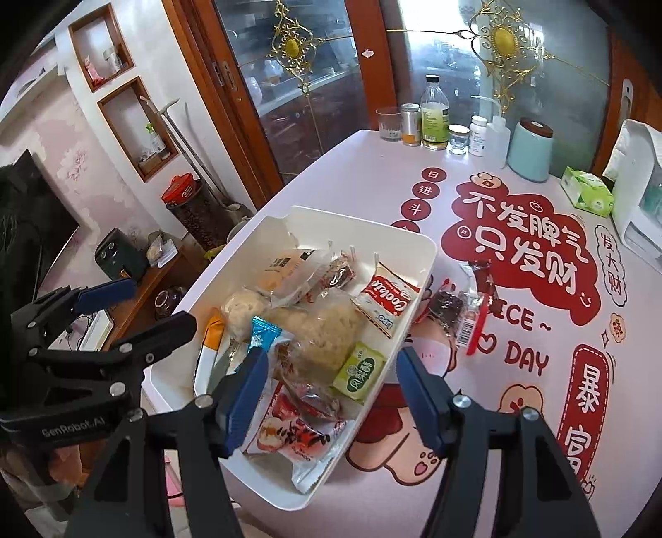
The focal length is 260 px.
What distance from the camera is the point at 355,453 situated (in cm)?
23.7

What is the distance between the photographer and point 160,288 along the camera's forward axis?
1139 millimetres

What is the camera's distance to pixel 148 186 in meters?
1.106

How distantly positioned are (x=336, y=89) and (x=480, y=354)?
2.772ft

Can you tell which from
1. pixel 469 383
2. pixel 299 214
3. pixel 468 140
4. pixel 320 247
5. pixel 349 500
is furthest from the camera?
pixel 468 140

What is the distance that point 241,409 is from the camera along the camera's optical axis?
80 mm

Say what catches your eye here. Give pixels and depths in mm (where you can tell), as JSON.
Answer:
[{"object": "tablecloth", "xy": [538, 248], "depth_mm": 328}, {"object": "white bin", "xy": [422, 265]}, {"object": "red-and-white packet", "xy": [387, 304], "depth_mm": 307}]

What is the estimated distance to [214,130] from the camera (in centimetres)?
101.9

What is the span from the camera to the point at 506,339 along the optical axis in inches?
10.56

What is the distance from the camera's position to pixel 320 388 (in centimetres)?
25.8

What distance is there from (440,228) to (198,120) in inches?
51.83

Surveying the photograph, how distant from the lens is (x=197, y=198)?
3.747 feet

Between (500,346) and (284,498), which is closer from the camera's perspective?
(284,498)

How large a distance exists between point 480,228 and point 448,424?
0.404 meters

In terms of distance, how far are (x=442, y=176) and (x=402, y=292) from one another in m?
0.330

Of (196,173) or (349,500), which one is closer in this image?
(349,500)

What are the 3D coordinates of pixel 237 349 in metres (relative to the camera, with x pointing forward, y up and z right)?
(0.290, -0.079, -0.117)

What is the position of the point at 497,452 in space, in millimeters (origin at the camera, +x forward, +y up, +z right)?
(194, -191, 189)
